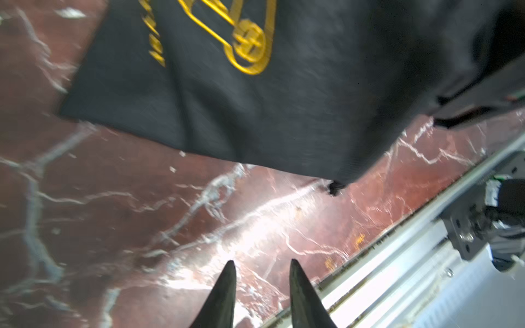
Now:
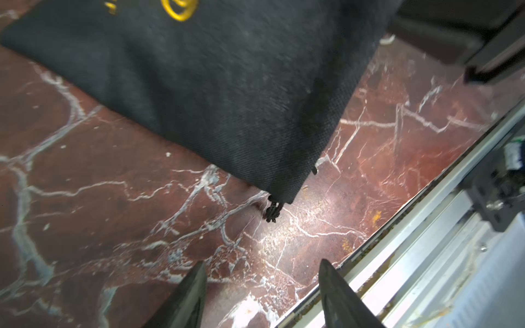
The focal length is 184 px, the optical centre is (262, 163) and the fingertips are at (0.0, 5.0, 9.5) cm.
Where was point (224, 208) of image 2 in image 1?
[222, 224]
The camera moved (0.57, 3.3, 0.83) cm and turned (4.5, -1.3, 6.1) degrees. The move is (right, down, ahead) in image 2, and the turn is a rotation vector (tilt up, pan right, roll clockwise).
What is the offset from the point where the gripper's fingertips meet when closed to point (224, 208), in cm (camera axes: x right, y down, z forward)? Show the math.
In image 1: (222, 224)
Lens distortion: small
Without the rotation = (222, 224) rotated by (-4.5, 1.3, -6.1) degrees = (233, 244)
Disparity in y = 244 - 208 = 36 px
Pixels from centre = 244 - 163 = 81 px
Depth = (focal length * move down - pixels from centre * move ahead) / disparity = (184 * 3.3 - 81 * 0.83) / 36 = (607.2 - 67.23) / 36 = 539.97 / 36 = 15.0 cm
Right of the camera: about -3.0 cm
Down from the camera: about 3.5 cm
From the fingertips = (right, down, depth) - fingertips = (-3.0, 3.5, 15.0) - (0.0, 5.0, 9.5) = (-3.0, -1.5, 5.5) cm
Would the fingertips close on that exact spot? no
